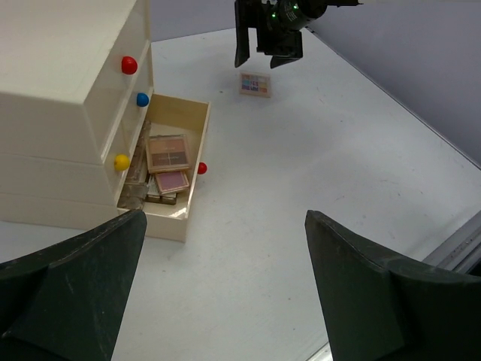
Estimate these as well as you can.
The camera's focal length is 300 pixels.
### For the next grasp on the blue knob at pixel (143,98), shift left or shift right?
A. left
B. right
A. left

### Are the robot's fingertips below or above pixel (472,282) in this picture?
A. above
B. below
A. above

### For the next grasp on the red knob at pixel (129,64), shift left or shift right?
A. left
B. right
A. left

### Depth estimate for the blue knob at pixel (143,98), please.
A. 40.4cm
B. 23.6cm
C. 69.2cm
A. 40.4cm

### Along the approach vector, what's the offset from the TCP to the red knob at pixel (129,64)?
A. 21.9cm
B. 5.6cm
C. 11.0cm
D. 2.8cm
A. 21.9cm

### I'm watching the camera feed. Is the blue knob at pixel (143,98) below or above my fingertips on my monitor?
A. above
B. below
A. above

